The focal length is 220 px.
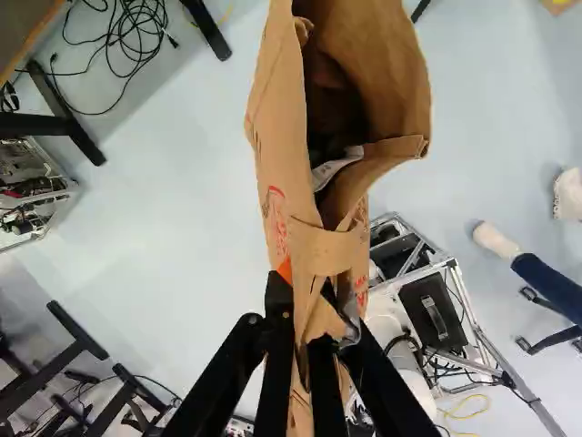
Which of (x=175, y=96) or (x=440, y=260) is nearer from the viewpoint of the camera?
(x=440, y=260)

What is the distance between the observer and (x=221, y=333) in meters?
1.509

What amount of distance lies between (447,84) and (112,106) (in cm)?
160.4

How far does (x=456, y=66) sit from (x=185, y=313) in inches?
79.33

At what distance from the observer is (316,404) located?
0.085 meters

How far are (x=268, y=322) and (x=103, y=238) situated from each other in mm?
1707

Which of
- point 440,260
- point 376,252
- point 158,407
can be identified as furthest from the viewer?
point 158,407

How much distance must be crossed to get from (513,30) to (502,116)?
1.111 feet

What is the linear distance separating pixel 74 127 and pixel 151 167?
414 mm

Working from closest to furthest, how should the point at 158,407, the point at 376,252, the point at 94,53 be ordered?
the point at 376,252 < the point at 94,53 < the point at 158,407

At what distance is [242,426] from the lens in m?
1.712

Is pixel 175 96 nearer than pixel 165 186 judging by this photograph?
Yes

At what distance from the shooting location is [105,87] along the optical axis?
105.3cm

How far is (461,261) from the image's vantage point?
118.3 centimetres

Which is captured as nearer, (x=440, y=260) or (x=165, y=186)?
(x=440, y=260)

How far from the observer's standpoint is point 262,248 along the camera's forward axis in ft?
4.129

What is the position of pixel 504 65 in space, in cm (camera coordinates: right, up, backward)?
(87.5, 69.1, -89.0)

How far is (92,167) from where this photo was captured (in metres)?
1.193

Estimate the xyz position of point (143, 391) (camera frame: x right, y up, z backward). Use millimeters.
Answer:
(-1279, -1351, -1743)

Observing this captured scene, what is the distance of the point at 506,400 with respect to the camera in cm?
151.3

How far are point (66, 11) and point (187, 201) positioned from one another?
1.040 metres

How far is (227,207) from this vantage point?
1203mm

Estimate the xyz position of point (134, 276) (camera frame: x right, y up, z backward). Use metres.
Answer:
(-1.080, -0.322, -1.411)
